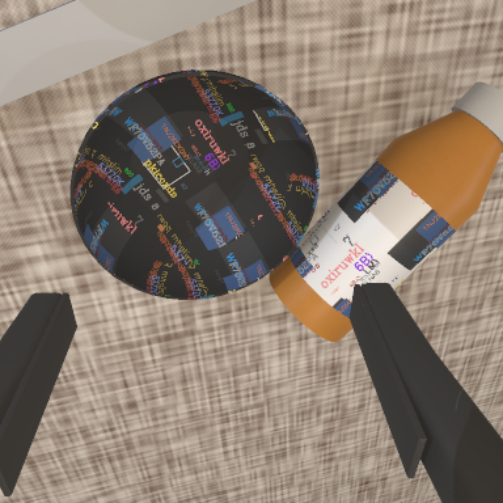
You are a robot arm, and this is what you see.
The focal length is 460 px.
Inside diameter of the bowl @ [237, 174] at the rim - 93mm
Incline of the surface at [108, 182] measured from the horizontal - 42 deg
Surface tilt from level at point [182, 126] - 0 deg
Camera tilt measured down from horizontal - 54 deg
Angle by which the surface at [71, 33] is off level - 0 deg
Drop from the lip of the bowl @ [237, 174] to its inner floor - 31mm
